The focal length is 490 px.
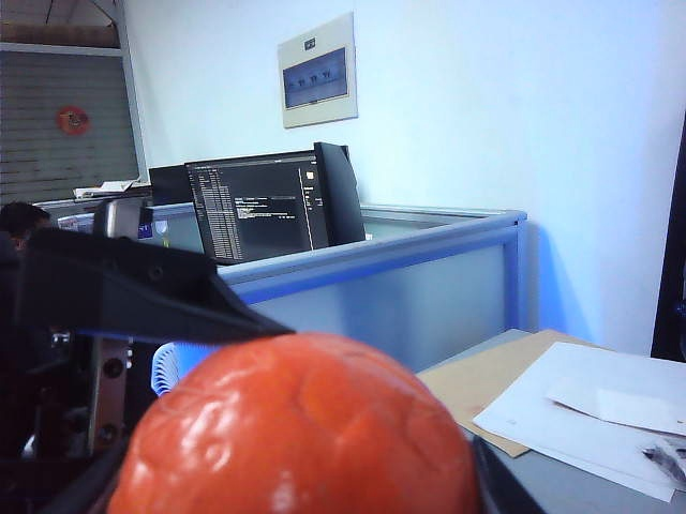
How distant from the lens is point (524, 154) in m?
0.899

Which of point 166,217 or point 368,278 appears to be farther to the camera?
point 166,217

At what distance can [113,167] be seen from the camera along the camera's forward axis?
2.876 metres

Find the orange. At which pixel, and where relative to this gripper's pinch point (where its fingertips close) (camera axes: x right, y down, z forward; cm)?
[301,429], offset (0.1, -0.9, -1.7)

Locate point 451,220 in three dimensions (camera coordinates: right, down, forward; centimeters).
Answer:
(21.2, -7.3, 100.6)

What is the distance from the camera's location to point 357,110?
1.258 meters

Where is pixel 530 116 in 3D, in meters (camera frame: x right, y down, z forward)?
(0.324, -0.250, 0.879)

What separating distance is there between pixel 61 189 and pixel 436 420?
3147 mm

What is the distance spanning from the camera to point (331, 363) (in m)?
0.093

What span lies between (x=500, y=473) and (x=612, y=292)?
832 mm

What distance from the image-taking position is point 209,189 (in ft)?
4.598

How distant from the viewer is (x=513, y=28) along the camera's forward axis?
876 mm

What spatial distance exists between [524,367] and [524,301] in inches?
17.47

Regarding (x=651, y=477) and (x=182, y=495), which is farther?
(x=651, y=477)

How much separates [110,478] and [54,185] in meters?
3.130

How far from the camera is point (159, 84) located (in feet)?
8.188

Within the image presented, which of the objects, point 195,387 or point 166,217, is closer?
point 195,387

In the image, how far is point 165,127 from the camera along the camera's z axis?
2.538m
